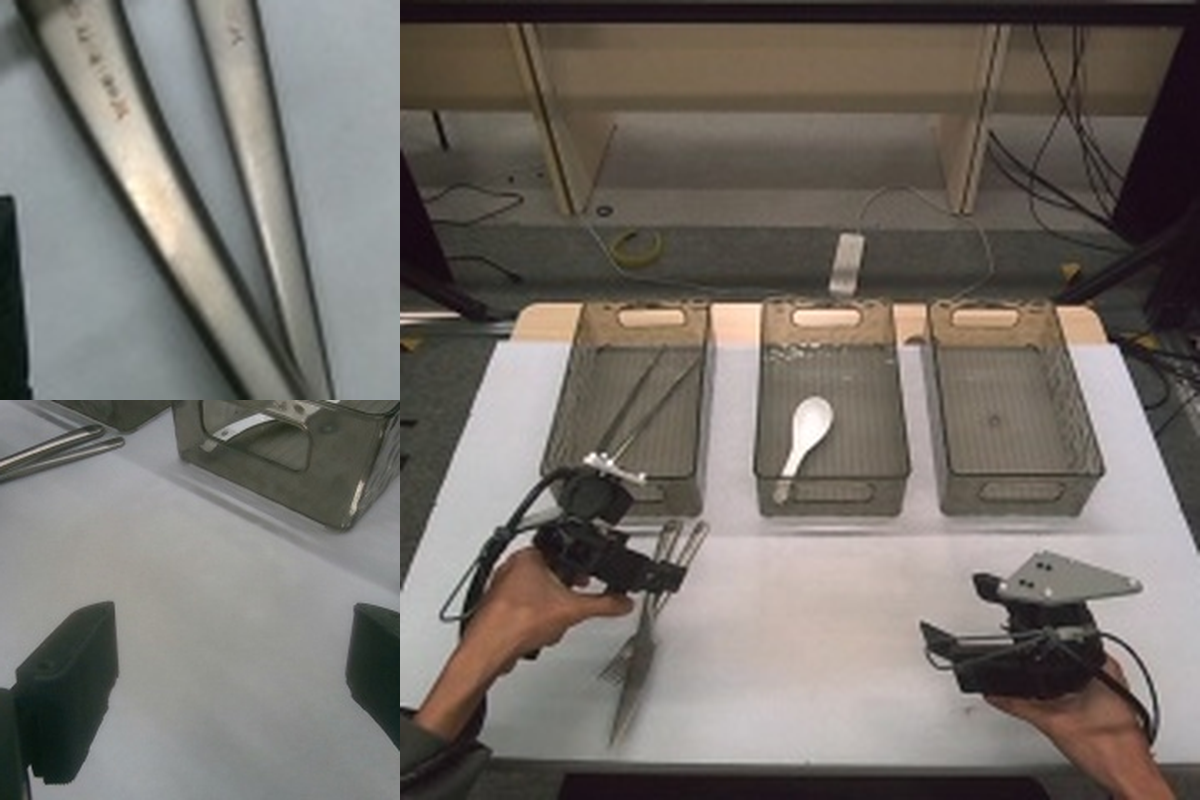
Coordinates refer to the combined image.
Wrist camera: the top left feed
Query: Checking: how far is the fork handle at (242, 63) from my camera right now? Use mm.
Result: 162mm.
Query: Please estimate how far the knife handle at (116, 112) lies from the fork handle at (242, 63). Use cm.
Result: 2.5cm.
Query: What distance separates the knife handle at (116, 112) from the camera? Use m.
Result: 0.156m.
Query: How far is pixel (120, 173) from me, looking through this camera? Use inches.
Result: 6.1in.
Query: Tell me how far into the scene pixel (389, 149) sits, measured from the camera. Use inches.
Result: 6.4in.
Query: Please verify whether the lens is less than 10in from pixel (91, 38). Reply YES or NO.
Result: YES.
